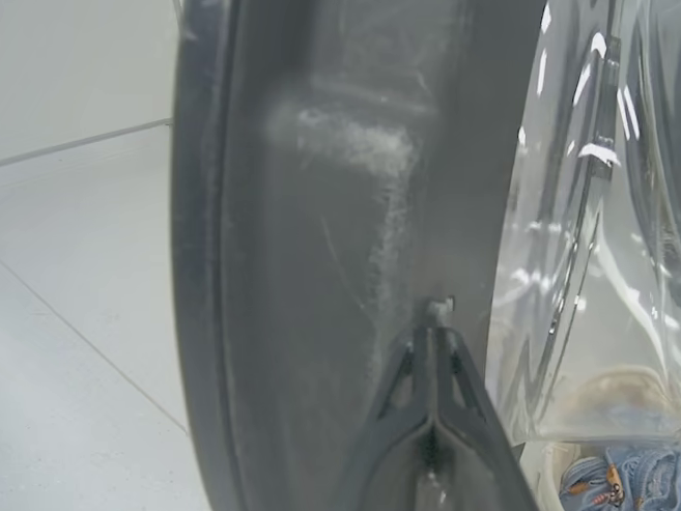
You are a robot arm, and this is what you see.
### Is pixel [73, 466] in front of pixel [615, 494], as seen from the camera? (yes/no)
No

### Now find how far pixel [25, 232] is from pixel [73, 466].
81 cm

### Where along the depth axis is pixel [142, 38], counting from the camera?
171 cm

